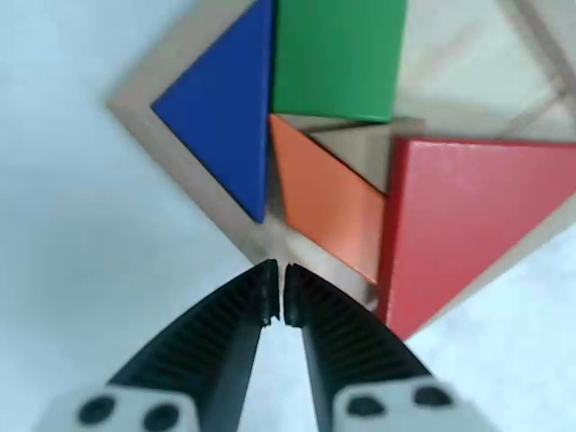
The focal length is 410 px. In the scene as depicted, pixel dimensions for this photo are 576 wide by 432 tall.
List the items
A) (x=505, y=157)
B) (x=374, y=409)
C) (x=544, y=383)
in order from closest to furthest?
1. (x=374, y=409)
2. (x=505, y=157)
3. (x=544, y=383)

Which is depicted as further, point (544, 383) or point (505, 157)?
point (544, 383)

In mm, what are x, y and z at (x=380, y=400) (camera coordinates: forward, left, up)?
(74, -18, -34)

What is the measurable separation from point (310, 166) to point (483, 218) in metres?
0.057

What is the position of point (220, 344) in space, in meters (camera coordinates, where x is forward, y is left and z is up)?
(0.094, 0.014, -0.031)

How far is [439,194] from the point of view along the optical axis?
5.02 inches

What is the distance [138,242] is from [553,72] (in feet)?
0.518

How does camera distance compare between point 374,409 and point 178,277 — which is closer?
point 374,409

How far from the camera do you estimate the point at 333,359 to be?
89 millimetres

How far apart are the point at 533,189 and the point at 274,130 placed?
8.3 cm

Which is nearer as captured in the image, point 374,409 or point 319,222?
point 374,409

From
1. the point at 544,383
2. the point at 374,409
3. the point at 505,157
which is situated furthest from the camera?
the point at 544,383

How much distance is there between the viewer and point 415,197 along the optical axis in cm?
12.8

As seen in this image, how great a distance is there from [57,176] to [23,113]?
2.4 cm

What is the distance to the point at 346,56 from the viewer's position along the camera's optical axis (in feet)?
0.414

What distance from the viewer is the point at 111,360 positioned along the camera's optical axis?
0.163m

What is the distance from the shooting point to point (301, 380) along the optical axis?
166 millimetres

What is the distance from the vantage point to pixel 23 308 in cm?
15.9

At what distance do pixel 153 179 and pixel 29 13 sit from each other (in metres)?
0.067

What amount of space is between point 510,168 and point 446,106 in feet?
0.101

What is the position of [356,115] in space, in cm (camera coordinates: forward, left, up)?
(13.0, -2.4, 3.0)

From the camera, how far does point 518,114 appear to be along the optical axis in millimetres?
141

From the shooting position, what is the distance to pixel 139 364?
88 mm
